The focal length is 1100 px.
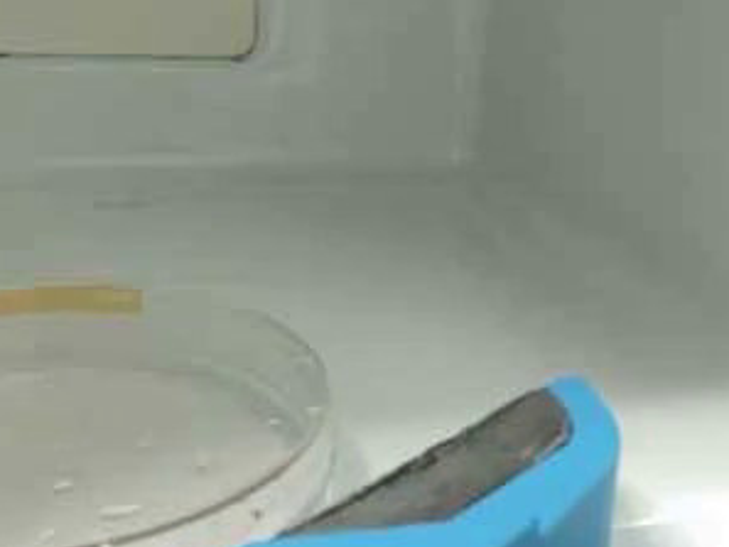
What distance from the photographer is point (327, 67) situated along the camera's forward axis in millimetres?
365

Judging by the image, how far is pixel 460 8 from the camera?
0.370m

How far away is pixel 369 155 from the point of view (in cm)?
37.6

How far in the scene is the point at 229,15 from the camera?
1.154 feet

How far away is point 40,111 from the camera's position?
1.136ft

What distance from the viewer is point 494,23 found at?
0.370m

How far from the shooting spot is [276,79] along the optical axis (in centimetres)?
36.2

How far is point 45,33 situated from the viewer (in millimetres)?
340
